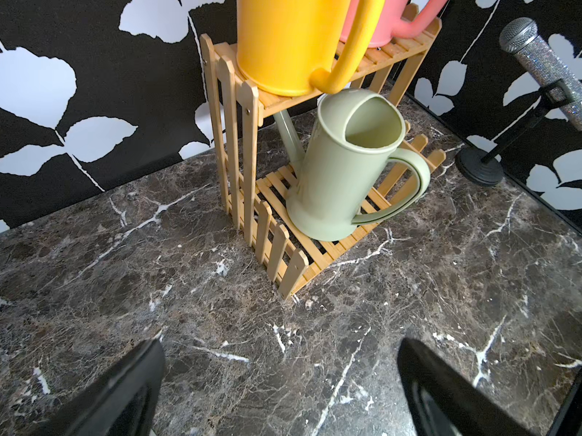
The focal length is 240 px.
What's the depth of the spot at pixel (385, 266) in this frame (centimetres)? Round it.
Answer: about 48 centimeters
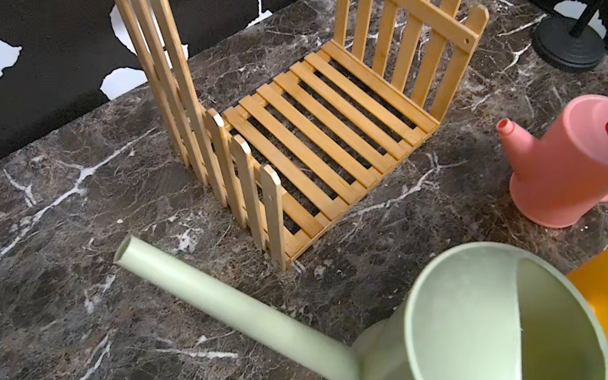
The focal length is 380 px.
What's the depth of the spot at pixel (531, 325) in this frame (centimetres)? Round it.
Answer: about 23 centimeters
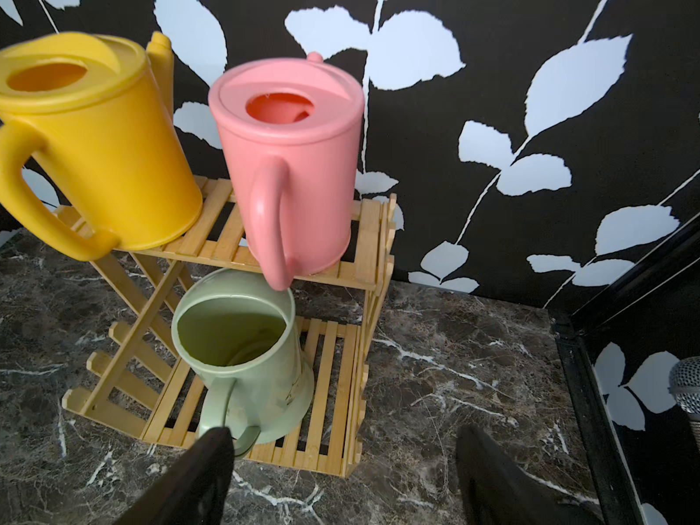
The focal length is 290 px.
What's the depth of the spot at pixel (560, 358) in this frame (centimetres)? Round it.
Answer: about 55 centimeters
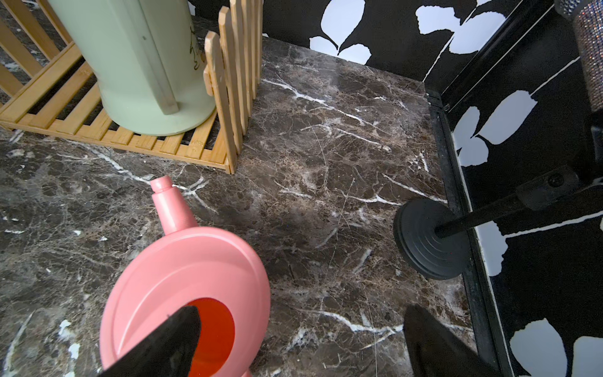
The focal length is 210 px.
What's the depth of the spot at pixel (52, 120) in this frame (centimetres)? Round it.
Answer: about 27 centimeters
